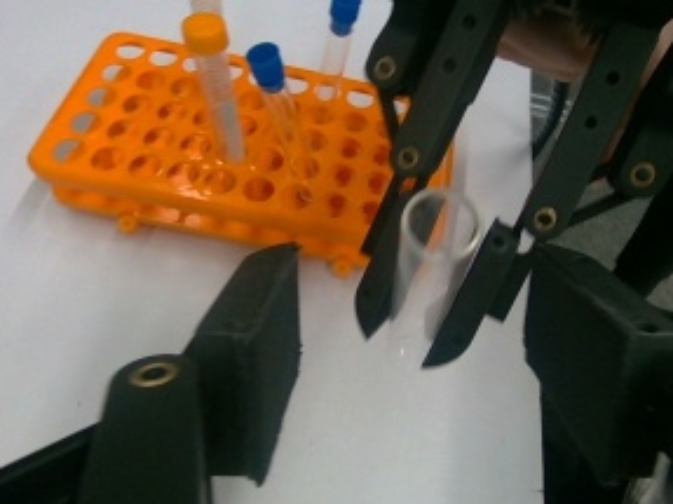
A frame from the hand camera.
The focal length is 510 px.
**Not the pixel distance, the real one: how far is point (160,263) from point (596,151)?
A. 27.1 centimeters
B. 57.7 centimeters**
A. 27.1 centimeters

**What's the as-the-crow-flies distance from point (592,137) to point (94,15)?
A. 82.2 centimeters
B. 43.9 centimeters**
B. 43.9 centimeters

**Say how far point (521,387) is from point (582,317).
A. 37.1 centimeters
B. 23.7 centimeters
C. 15.2 centimeters**
B. 23.7 centimeters

**Point (582,317) or point (160,263): which one is farther away from the camera?
A. point (582,317)
B. point (160,263)**
B. point (160,263)

**closest to cam between point (592,137) and point (94,15)?
A. point (94,15)
B. point (592,137)**
B. point (592,137)

